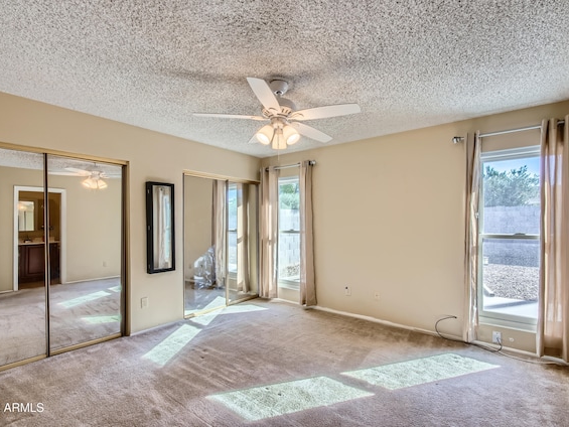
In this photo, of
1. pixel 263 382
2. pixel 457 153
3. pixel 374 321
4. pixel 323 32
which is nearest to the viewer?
pixel 323 32

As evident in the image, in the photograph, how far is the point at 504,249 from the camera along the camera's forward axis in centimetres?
323

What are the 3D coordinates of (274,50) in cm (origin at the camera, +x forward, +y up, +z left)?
(207, 114, 7)

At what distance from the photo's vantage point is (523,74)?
237 centimetres

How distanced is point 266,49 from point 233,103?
1.04 metres

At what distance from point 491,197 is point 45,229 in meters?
4.90

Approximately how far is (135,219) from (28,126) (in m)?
1.37

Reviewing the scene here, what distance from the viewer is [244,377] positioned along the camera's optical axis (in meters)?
2.69

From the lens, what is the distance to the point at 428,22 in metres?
1.76

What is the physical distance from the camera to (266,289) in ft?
17.7

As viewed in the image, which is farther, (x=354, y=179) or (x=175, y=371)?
(x=354, y=179)

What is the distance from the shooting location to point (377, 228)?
13.7 feet

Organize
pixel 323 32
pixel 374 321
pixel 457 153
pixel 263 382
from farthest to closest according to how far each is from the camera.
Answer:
pixel 374 321
pixel 457 153
pixel 263 382
pixel 323 32

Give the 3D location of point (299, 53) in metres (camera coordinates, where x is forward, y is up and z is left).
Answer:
(2.11, 1.14, -0.11)

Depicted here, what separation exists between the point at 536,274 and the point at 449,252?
0.84 m

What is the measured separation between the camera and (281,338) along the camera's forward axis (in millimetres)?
3558

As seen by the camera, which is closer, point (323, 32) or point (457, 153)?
point (323, 32)

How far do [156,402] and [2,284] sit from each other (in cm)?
206

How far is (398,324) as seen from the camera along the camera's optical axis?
3.94m

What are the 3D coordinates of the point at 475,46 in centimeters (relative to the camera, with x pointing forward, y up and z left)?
(200, 116, -133)

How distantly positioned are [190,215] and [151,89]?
211 centimetres

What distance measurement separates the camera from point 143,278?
12.6ft

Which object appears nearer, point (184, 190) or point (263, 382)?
point (263, 382)
